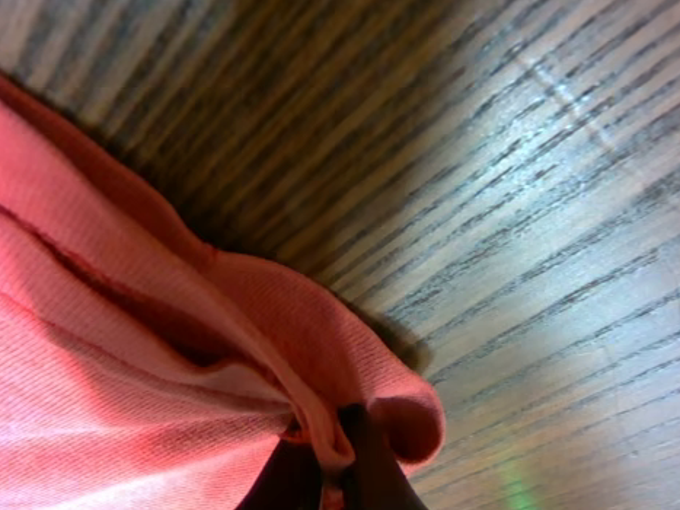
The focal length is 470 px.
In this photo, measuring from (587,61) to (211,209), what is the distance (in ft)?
0.16

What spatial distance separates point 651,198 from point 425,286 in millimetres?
33

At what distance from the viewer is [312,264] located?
0.07 metres

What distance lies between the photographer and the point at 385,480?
6.2cm

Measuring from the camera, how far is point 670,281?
0.248 ft

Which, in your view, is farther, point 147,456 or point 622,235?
point 147,456

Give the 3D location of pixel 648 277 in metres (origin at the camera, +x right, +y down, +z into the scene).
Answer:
(0.048, 0.004, 0.075)

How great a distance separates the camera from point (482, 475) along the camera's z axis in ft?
0.40

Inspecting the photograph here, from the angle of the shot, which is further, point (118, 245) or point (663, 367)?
point (663, 367)

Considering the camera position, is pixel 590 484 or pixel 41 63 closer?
pixel 41 63

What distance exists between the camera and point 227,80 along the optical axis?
5.2cm

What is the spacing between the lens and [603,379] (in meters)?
0.09

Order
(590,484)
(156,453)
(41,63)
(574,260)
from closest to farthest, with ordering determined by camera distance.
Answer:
1. (41,63)
2. (574,260)
3. (156,453)
4. (590,484)

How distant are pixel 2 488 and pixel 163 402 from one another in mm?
52

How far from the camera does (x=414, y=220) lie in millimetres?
66

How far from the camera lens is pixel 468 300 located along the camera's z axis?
0.08 m

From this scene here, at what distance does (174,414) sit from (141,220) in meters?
0.04

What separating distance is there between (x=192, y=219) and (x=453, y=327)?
4.6 cm

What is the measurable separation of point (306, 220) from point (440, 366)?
4.2 centimetres

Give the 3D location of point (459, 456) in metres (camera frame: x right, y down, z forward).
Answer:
(0.029, 0.049, 0.114)

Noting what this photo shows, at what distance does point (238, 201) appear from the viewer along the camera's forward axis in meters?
0.06

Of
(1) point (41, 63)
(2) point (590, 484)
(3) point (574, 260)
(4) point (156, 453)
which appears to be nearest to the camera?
(1) point (41, 63)

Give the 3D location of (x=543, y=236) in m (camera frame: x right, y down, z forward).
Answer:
(0.029, -0.003, 0.068)
